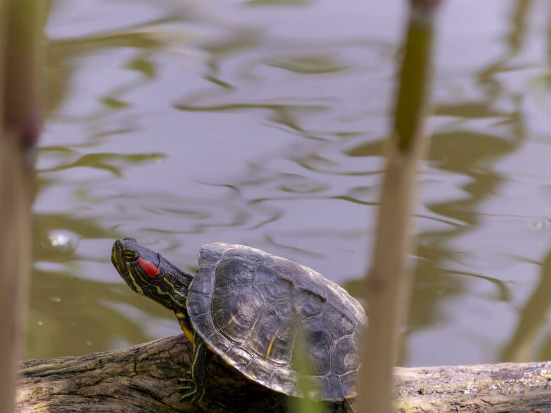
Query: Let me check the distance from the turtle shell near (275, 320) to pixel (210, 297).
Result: The distance from the turtle shell near (275, 320) to pixel (210, 297) is 64 mm.
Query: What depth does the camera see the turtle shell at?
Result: In camera coordinates, the turtle shell has a depth of 1125 mm.
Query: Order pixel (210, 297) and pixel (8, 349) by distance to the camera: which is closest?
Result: Comparing pixel (210, 297) and pixel (8, 349), the smaller distance from the camera belongs to pixel (8, 349).
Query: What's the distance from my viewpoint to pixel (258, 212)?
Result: The camera is separated from pixel (258, 212) by 1593 mm.
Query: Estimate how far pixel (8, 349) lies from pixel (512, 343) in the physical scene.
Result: Taking depth into account, pixel (512, 343) and pixel (8, 349) are 958 mm apart.
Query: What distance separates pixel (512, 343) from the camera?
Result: From the viewpoint of this photo, pixel (512, 343) is 1387 mm away.
